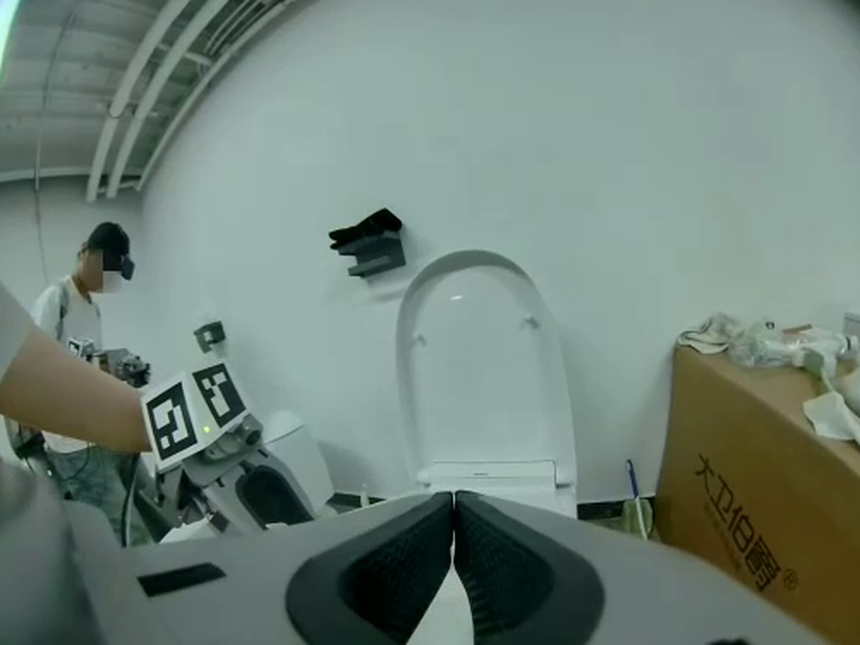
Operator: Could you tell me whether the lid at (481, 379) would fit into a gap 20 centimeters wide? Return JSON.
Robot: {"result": false}
